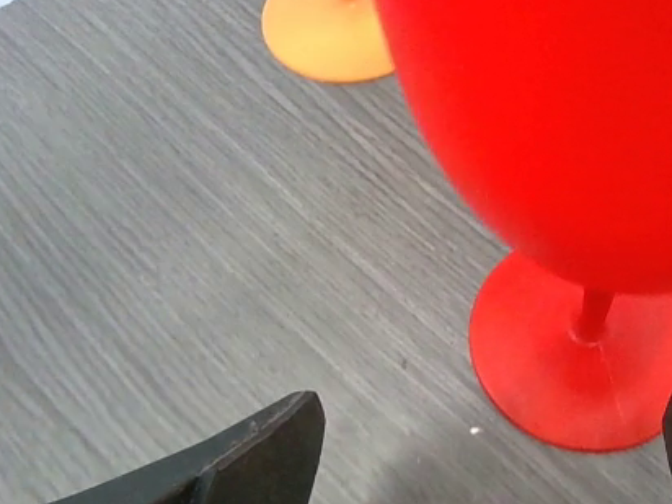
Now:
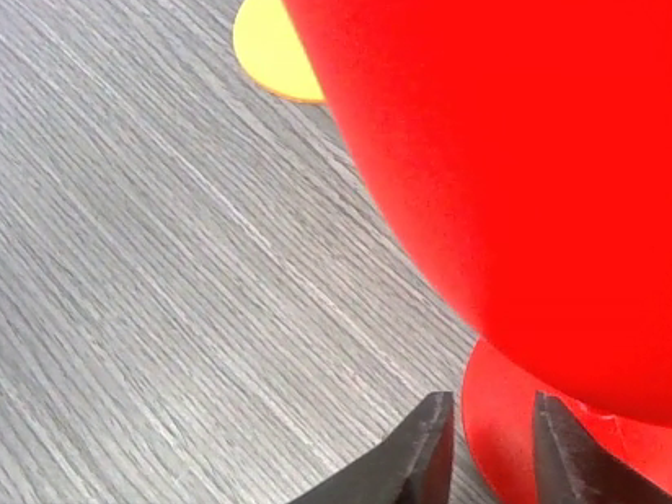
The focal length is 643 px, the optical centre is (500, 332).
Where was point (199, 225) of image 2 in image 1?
[239, 189]
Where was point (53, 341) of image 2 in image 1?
[117, 288]
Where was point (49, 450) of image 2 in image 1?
[119, 377]
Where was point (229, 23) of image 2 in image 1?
[257, 13]
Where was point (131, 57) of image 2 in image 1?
[172, 44]
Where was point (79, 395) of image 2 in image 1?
[141, 332]
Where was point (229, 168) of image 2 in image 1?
[262, 140]
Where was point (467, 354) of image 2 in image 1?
[473, 295]
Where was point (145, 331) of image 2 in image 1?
[196, 279]
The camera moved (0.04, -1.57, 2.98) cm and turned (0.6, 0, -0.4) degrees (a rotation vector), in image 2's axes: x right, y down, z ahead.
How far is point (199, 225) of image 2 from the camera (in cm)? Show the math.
In image 1: (239, 189)
Lens distortion: small
Corrected for the turn = (239, 189) rotated by (-0.6, 0, 0.4) degrees = (241, 194)
Parallax in x = 241 − 199 = 42 px
Pixels from centre = 241 − 500 = -259 px
Depth = (focal length × move right − pixels from centre × move ahead) ÷ parallax = (643 × 0.04 − (-259) × 2.98) ÷ 42 = (25.72 − (-771.82)) ÷ 42 = 797.54 ÷ 42 = 19.0 cm
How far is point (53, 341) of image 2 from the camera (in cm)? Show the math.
In image 1: (117, 288)
Lens distortion: small
Corrected for the turn = (117, 288) rotated by (-0.6, 0, 0.4) degrees = (118, 292)
Parallax in x = 118 − 53 = 65 px
Pixels from centre = 118 − 500 = -382 px
Depth = (focal length × move right − pixels from centre × move ahead) ÷ parallax = (643 × 0.04 − (-382) × 2.98) ÷ 65 = (25.72 − (-1138.36)) ÷ 65 = 1164.08 ÷ 65 = 17.9 cm
